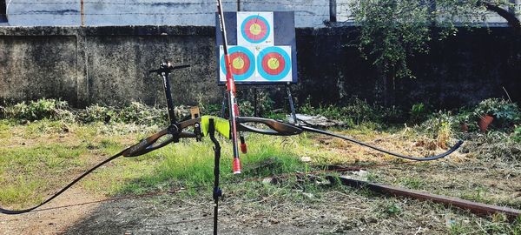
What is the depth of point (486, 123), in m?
5.707
